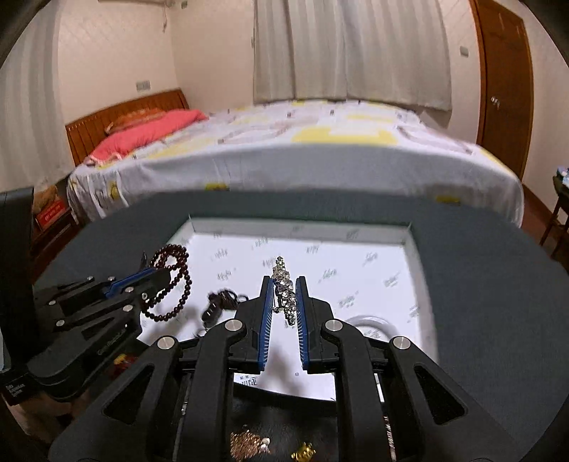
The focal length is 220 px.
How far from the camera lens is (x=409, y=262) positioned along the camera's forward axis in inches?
9.12

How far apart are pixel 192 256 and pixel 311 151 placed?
321mm

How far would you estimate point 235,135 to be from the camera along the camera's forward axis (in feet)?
2.217

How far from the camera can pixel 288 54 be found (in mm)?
1352

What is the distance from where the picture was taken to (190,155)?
55.7 cm

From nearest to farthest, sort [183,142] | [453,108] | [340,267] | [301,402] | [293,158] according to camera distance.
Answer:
[301,402]
[340,267]
[293,158]
[183,142]
[453,108]

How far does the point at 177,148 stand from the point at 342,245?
0.688 meters

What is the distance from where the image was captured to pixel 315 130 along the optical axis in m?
0.566

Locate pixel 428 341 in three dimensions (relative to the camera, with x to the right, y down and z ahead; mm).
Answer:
(127, 99, 144)

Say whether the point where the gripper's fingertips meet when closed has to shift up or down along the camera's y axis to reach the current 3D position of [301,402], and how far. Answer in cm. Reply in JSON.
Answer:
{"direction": "down", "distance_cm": 10.3}

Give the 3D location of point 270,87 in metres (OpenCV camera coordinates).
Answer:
(-0.115, -1.181, 1.551)

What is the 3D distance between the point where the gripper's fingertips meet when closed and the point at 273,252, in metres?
0.158

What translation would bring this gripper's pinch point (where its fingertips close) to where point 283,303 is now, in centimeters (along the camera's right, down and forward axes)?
(-0.1, 0.5, -1.0)

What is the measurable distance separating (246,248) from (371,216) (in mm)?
213

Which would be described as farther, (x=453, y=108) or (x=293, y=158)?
(x=453, y=108)

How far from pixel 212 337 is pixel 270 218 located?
0.234 meters

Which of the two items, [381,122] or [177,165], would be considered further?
[381,122]

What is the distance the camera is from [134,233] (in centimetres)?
38.7

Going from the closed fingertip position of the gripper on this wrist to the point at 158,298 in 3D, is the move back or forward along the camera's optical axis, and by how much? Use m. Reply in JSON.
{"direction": "forward", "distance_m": 0.030}

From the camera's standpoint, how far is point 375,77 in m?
1.258

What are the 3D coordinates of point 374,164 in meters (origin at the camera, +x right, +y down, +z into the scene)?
(0.187, -0.135, 0.416)

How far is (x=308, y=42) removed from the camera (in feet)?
4.006

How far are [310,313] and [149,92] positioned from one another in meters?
2.255

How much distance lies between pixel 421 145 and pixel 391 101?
1.314m

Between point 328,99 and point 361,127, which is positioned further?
point 328,99

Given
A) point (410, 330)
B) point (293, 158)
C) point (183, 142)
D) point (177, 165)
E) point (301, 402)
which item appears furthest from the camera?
point (183, 142)

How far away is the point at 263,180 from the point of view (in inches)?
19.83
